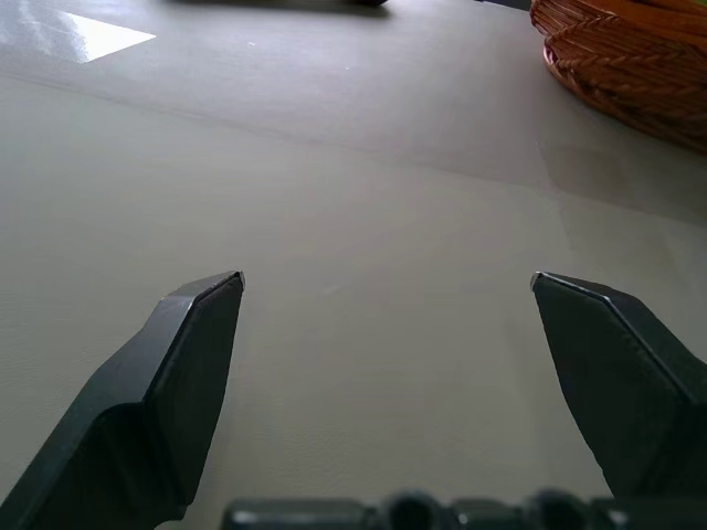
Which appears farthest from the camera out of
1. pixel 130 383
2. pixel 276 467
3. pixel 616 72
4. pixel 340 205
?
pixel 616 72

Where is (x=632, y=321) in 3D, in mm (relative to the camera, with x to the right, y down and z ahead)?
(47, 9, 73)

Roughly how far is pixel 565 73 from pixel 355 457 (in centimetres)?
30.8

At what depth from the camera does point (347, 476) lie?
0.101 meters

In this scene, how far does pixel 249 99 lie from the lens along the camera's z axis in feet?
0.745

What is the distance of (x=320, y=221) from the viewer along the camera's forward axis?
0.168 metres

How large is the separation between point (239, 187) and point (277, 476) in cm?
11.5

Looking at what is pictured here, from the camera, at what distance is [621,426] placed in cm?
7.1

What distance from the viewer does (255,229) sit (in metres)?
0.159

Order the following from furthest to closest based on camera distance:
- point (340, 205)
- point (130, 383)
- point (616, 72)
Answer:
point (616, 72), point (340, 205), point (130, 383)

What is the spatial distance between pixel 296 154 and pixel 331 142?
21 millimetres

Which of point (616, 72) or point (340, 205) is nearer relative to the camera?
point (340, 205)

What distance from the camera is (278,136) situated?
0.207 metres

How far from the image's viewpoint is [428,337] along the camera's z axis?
132mm

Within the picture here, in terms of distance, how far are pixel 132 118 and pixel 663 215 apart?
10.19 inches

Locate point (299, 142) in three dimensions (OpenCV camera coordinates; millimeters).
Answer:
(-26, -59, 205)

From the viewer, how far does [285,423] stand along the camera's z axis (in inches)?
4.18

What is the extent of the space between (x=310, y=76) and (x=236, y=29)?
3.22 inches

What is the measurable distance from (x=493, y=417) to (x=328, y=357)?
0.047 metres

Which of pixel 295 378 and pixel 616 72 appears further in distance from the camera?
pixel 616 72

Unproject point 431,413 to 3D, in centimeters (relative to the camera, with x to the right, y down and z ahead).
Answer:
(2.0, 3.9, 11.5)

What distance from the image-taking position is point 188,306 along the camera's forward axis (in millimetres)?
74
